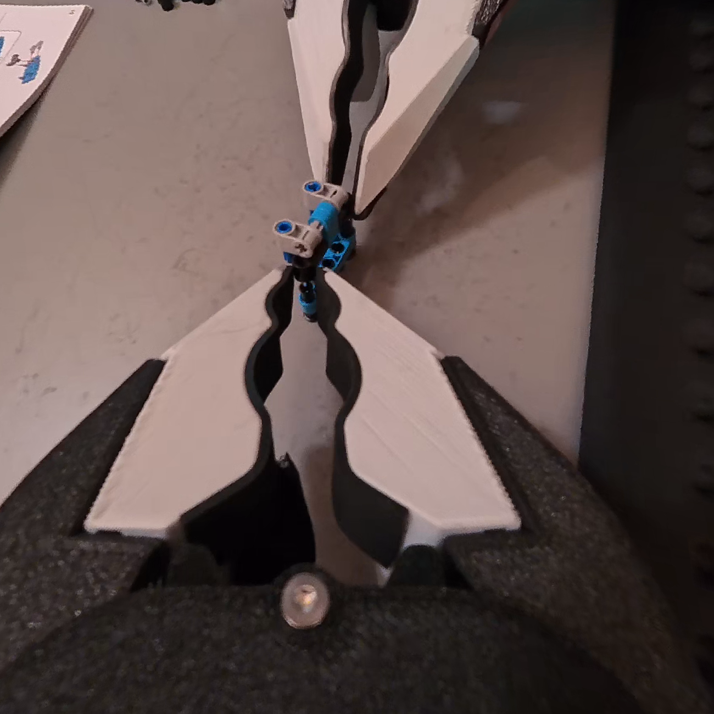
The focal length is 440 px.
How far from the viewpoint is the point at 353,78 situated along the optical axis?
147 mm

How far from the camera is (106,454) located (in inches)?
2.81

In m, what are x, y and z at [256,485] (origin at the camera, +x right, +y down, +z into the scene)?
(-0.016, 0.020, 0.070)

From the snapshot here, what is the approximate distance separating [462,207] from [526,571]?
0.535 ft

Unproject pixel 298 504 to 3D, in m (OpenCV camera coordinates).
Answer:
(-0.021, 0.050, 0.157)

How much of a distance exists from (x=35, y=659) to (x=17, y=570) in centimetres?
1.5

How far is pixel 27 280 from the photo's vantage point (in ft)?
0.61

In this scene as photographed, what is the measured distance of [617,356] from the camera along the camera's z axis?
0.531 feet

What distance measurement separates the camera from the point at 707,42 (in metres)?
0.20

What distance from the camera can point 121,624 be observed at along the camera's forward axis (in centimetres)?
5.0

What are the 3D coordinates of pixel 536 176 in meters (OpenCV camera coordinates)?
(0.079, -0.081, 0.199)

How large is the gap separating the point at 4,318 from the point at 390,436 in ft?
0.63

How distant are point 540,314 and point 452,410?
0.11 meters

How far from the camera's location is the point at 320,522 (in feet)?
0.51

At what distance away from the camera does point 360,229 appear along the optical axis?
19.2 cm

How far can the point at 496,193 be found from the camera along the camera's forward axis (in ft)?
0.65

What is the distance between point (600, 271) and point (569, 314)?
0.069 ft
